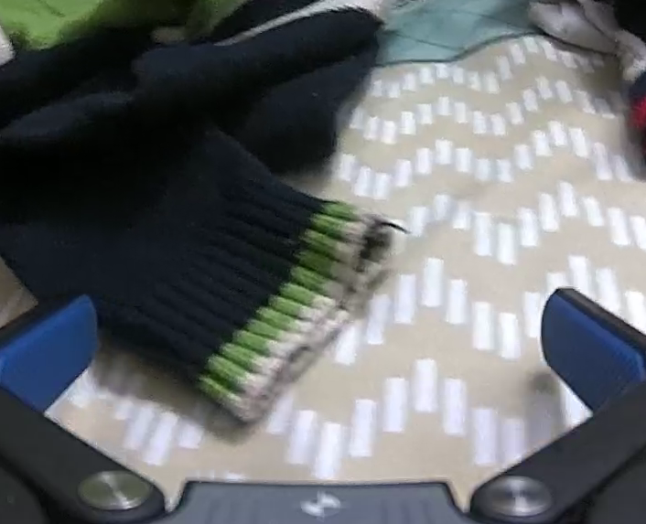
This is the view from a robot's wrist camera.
How far from the camera would you say the point at (302, 312) is?
Looks like 194 mm.
How far from the camera would you say the point at (99, 267) is?
Looks like 214 mm.
How far from the camera would you say the point at (176, 228) is?
Looks like 227 mm.
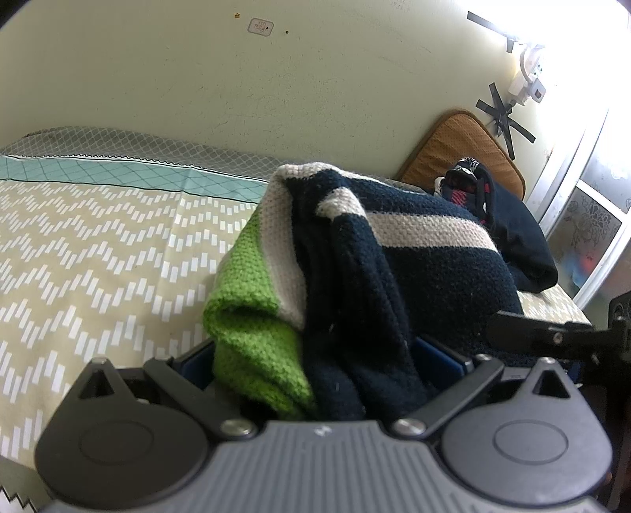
How far from the camera would you say the point at (339, 387) is?
Looks like 100 mm.
How far from the camera would you say the point at (129, 302) is?
Looks like 158 mm.
How far from the camera would you say the point at (504, 218) is?
Looks like 409 mm.
